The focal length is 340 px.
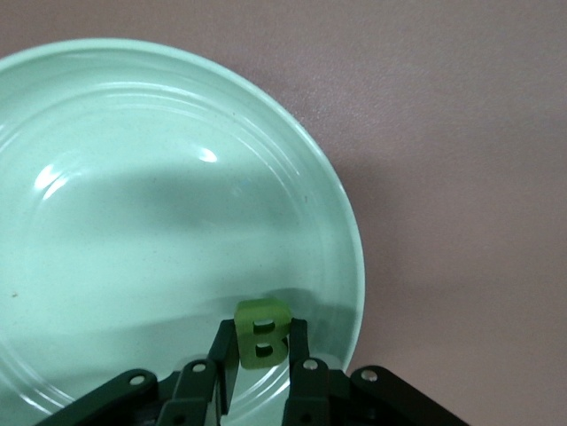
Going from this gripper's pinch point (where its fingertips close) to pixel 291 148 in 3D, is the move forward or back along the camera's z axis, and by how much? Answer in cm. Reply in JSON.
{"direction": "back", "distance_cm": 1.9}

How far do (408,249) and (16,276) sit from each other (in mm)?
190

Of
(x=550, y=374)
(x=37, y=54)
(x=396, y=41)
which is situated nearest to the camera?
(x=37, y=54)

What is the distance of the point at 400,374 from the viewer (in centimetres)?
18.0

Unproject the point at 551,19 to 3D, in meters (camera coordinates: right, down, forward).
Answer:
(0.119, -0.087, 0.153)

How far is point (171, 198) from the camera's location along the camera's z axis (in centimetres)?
15.9

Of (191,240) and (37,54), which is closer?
(37,54)

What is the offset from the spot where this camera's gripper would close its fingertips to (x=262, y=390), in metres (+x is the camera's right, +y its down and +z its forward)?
(-0.001, 0.028, 0.007)

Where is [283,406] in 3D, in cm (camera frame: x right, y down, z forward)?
(-0.1, 9.1, 16.2)

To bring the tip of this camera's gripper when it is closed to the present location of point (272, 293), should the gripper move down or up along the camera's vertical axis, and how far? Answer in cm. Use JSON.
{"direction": "up", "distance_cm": 2.1}

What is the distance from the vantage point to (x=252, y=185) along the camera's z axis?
15.8cm

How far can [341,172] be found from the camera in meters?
0.162

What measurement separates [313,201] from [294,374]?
0.072 m

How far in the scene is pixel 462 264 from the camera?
0.561ft

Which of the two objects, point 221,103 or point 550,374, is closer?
point 221,103

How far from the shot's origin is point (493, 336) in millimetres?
178

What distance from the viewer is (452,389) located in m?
0.183

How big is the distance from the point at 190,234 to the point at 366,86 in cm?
10.6

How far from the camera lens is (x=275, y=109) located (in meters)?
0.132

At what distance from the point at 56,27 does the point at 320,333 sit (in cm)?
18.1

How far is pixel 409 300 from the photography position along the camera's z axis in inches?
6.83

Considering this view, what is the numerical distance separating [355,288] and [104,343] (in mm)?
127

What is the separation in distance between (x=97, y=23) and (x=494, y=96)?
18.2 cm

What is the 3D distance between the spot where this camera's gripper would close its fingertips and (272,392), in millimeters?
29

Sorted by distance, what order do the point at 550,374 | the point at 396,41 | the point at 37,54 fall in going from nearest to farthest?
the point at 37,54, the point at 396,41, the point at 550,374

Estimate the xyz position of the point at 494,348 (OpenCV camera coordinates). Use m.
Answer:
(0.110, 0.071, 0.179)
